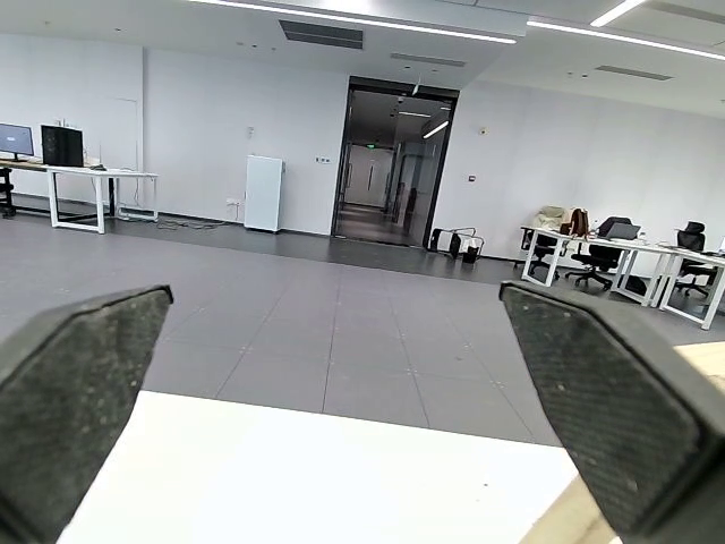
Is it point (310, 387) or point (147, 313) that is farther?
point (310, 387)

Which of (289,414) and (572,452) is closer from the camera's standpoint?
(572,452)

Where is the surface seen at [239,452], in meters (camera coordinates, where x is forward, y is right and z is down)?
(0.384, -0.135, 0.187)

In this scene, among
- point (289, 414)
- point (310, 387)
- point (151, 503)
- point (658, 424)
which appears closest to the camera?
point (658, 424)

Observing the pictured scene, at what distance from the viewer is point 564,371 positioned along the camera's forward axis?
71 mm

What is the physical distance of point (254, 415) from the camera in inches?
17.49

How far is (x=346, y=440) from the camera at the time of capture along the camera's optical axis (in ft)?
1.388

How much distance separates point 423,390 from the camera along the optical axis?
1.795 m

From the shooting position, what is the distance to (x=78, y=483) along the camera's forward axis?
6.6 centimetres

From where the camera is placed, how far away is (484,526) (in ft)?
1.109

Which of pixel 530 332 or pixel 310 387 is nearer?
pixel 530 332

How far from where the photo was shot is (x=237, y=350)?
1911 mm

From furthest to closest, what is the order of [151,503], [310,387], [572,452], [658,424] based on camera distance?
[310,387], [151,503], [572,452], [658,424]

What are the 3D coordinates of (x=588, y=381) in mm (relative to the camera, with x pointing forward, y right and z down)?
(65, 43, 18)

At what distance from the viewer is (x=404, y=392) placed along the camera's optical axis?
1748 millimetres

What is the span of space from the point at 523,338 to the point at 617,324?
0.085 ft

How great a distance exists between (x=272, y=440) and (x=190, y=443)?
89mm

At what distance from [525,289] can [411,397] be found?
5.707 ft

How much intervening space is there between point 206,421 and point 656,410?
46.4 centimetres

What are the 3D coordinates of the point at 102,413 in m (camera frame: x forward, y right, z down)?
(0.071, -0.054, 0.027)

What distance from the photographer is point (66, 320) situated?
2.44 inches

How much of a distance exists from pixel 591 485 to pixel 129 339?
0.102 m
